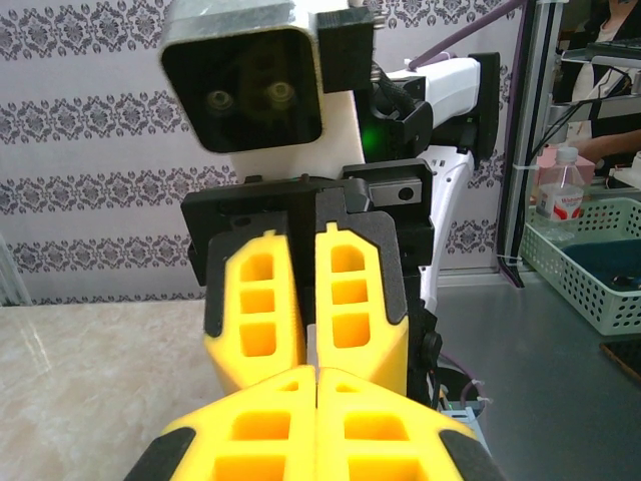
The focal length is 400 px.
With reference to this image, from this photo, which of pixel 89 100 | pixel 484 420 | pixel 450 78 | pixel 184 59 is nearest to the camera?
pixel 184 59

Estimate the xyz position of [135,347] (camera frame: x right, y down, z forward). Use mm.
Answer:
(-290, 168, 638)

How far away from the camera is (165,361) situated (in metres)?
0.605

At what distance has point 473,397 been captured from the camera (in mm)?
498

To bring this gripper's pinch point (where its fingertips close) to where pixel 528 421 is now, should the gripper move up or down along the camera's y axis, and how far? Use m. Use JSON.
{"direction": "down", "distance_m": 0.176}

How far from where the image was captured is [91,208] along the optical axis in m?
0.760

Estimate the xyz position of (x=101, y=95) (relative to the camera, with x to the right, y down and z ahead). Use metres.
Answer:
(-0.362, -0.253, 0.665)

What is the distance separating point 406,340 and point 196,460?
0.068 meters

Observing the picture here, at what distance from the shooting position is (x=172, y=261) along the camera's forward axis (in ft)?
2.631

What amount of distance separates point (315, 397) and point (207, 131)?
9.0 centimetres

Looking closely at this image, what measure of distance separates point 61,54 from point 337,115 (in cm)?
70.2

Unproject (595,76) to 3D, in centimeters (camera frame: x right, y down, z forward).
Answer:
(43.6, -25.9, 60.3)

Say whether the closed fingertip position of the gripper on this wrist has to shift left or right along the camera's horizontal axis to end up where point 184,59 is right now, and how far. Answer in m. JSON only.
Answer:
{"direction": "left", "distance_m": 0.036}

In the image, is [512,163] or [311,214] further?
[512,163]

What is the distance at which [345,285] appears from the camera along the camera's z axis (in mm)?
118

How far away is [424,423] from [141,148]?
744mm

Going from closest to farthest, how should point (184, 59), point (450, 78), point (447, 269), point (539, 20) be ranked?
point (184, 59) < point (450, 78) < point (539, 20) < point (447, 269)

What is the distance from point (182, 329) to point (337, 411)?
656 mm

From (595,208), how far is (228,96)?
930mm

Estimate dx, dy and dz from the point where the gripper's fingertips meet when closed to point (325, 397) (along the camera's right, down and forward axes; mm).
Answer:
(1, -5, -18)

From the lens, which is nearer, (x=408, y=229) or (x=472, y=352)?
(x=408, y=229)

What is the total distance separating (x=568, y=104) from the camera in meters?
0.620

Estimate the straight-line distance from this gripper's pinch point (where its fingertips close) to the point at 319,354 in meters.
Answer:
0.013

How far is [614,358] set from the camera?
529 millimetres

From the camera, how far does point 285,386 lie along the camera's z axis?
82mm

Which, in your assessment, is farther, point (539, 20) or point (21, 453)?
point (539, 20)

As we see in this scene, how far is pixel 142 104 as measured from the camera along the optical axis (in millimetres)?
670
